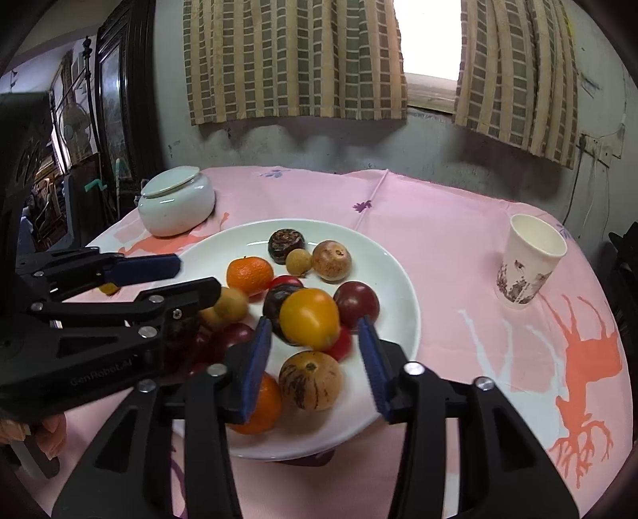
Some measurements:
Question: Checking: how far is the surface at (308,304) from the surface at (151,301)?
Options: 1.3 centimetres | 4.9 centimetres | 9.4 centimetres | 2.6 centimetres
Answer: 9.4 centimetres

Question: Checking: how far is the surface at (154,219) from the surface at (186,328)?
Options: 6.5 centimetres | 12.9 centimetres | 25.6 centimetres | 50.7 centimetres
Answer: 25.6 centimetres

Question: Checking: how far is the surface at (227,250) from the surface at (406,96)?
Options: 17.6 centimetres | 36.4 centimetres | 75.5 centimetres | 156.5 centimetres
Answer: 75.5 centimetres

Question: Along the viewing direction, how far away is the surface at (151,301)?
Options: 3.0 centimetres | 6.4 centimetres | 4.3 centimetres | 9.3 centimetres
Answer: 9.3 centimetres

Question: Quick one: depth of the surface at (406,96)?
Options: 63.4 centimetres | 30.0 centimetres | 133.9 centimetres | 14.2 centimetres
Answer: 63.4 centimetres

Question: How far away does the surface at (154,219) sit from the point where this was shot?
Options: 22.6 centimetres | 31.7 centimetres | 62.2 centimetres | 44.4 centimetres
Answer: 31.7 centimetres

